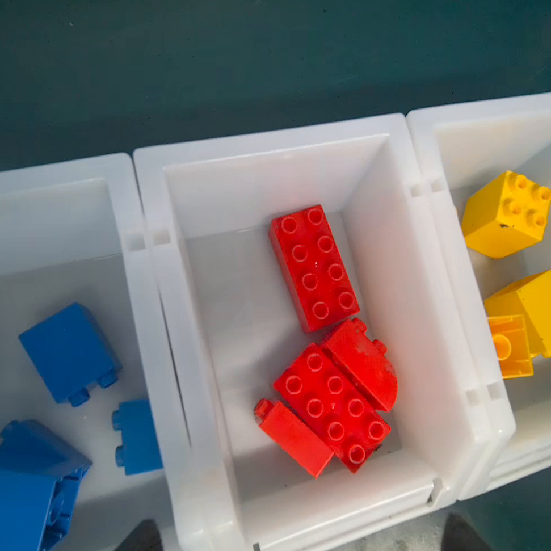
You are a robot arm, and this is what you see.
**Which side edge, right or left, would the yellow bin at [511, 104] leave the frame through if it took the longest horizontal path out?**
left

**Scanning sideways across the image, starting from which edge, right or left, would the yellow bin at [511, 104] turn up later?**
left

